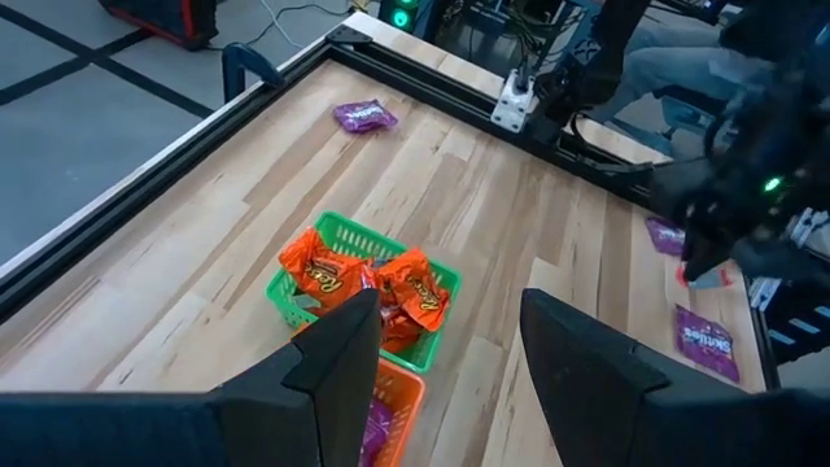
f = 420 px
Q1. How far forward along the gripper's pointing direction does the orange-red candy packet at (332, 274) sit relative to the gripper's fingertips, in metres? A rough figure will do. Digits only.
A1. 0.24

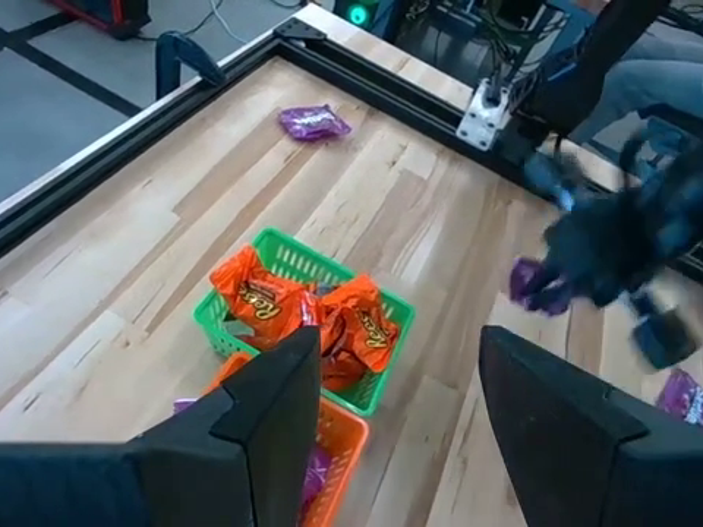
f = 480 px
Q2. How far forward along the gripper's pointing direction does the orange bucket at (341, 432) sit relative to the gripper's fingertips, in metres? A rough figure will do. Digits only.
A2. 0.19

